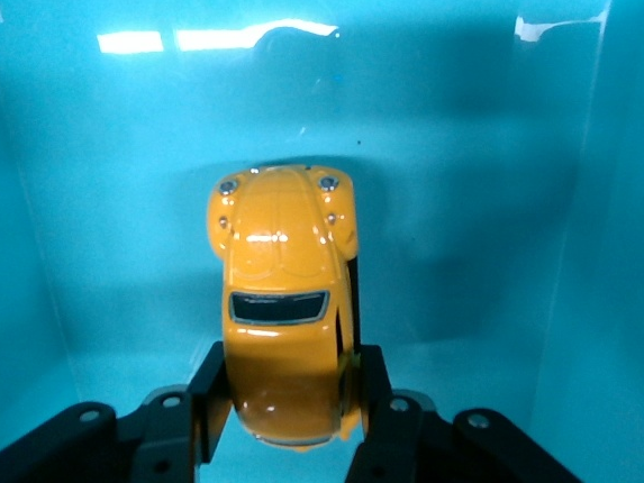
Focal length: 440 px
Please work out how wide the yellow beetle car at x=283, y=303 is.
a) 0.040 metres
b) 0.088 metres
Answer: a) 0.040 metres
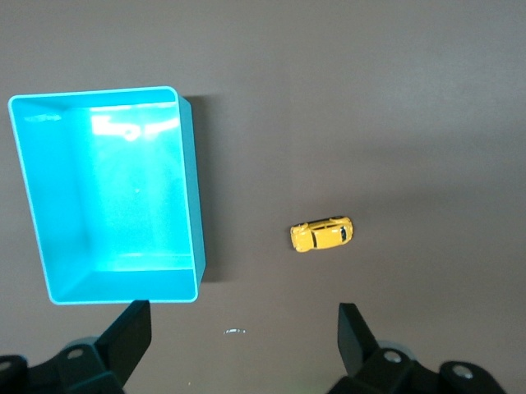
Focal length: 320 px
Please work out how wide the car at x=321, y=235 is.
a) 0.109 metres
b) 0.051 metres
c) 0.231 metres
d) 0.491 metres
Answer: b) 0.051 metres
